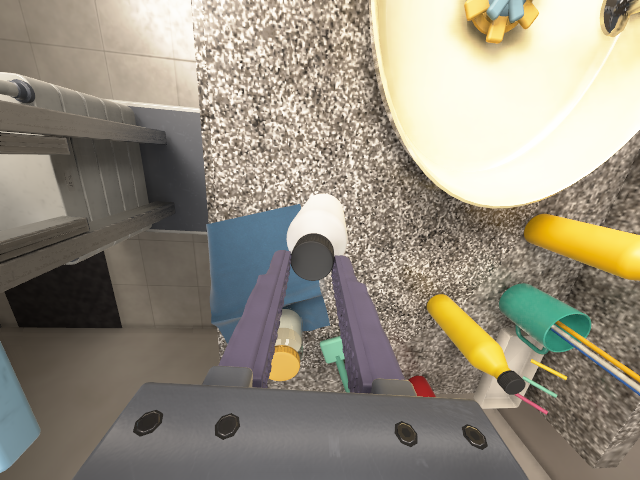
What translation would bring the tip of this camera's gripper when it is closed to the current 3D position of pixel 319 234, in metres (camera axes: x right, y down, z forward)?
(0.006, -0.021, 0.006)

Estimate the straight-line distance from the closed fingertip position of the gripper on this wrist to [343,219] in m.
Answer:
0.073

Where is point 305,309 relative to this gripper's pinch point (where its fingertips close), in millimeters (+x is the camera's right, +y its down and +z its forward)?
(-31, 158, 427)

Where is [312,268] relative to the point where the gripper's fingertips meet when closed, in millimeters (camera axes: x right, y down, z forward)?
(1, 3, -4)

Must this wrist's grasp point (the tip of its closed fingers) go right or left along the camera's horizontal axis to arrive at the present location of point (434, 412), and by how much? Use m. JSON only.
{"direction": "right", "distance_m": 0.032}

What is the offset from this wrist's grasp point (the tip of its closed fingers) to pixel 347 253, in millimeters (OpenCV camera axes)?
(71, 15, 388)

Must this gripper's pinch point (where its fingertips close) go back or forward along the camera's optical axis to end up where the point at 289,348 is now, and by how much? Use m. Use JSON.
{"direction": "forward", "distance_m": 0.306}

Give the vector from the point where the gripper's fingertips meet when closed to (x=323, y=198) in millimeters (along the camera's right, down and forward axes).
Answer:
(10, -62, 92)

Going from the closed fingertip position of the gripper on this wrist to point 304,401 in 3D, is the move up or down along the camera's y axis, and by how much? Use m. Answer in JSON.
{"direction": "down", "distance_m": 0.020}

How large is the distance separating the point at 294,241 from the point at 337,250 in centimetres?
3.5

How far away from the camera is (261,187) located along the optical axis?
1.607ft

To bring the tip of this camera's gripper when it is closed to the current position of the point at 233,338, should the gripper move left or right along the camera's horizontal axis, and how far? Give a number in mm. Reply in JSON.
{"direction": "left", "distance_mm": 24}

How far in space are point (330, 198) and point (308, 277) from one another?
13.2 centimetres

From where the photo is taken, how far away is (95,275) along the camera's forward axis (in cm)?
140.0

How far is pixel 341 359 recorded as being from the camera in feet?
2.089

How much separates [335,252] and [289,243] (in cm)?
4.0

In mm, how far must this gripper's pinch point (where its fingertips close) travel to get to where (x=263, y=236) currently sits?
377

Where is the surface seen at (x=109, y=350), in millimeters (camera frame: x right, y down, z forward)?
(-1217, 639, 1363)

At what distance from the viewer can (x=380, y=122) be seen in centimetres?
46.6

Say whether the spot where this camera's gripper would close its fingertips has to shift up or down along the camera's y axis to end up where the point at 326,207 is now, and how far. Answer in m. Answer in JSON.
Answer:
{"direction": "up", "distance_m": 0.046}
